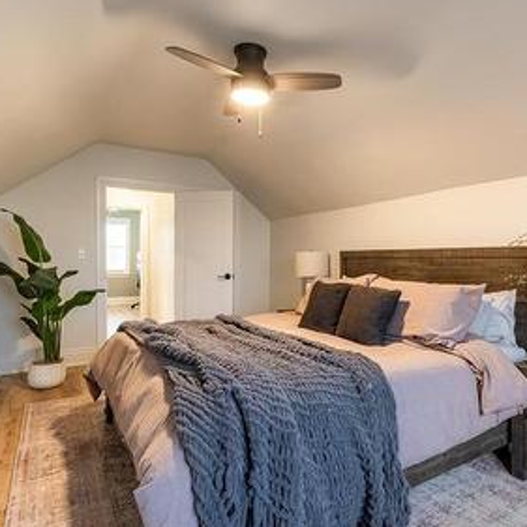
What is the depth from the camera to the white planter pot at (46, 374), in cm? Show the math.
Edges: (26, 375), (66, 375)
Physical size across the view ≈ 34.6 cm
Size in the image = 66 − 26 = 40 px
Focal length ≈ 400 px
Depth = focal length × physical size / size in the image = 400 × 34.6 / 40 = 346.0 cm
